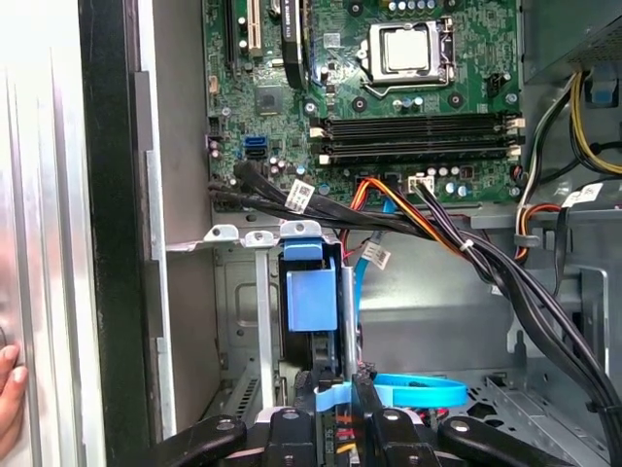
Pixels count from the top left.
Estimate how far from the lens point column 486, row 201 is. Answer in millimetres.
Roughly 305 mm from the viewpoint.
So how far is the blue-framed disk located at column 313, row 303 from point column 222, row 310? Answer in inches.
Approximately 7 in.
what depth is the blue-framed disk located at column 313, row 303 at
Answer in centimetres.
The camera is 17 cm from the blue-framed disk located at column 313, row 303.
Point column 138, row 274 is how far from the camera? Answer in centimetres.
About 15 cm from the camera.
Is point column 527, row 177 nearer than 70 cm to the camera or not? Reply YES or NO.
YES
